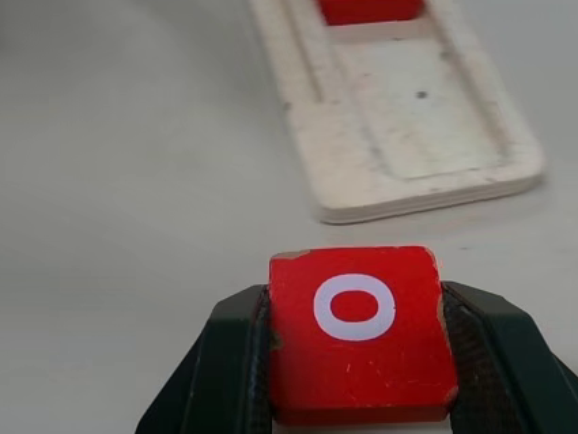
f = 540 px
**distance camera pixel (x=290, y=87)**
14 centimetres.

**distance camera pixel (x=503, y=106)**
14 centimetres.

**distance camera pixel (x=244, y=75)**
14 centimetres.

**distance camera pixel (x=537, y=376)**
7 centimetres.

